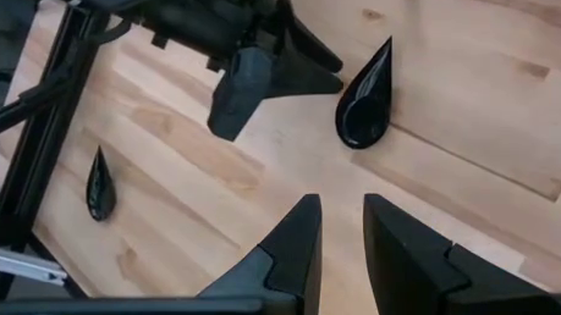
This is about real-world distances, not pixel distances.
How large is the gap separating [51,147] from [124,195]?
0.163 metres

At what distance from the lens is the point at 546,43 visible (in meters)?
0.277

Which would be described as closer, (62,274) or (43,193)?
(62,274)

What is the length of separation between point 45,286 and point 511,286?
663 mm

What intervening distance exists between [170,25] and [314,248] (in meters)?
0.231

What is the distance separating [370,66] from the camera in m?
0.330

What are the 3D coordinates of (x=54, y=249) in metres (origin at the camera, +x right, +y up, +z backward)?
(-0.317, -0.130, -0.589)

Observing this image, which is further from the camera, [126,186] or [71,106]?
[71,106]

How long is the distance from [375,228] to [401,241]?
0.015 m

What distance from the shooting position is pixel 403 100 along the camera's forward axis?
333mm

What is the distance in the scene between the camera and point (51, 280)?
1.868 feet

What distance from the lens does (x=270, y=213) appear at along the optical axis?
0.397 meters

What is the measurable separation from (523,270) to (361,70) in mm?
200

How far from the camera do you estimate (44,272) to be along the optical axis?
0.564m

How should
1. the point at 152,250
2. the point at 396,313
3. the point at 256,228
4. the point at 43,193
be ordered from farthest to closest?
the point at 43,193
the point at 152,250
the point at 256,228
the point at 396,313

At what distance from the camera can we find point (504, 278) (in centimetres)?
6.1

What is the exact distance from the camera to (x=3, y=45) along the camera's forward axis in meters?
2.356

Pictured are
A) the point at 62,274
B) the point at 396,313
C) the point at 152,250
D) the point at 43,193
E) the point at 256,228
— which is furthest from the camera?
the point at 43,193

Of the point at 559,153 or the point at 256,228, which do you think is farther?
the point at 256,228

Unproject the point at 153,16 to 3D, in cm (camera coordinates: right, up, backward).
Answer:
(-8.2, 9.1, -26.2)

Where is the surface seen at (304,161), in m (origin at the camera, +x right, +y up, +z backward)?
(0.024, -0.004, -0.380)

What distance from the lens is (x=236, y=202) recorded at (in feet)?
1.382

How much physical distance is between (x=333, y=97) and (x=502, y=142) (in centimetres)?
15.1
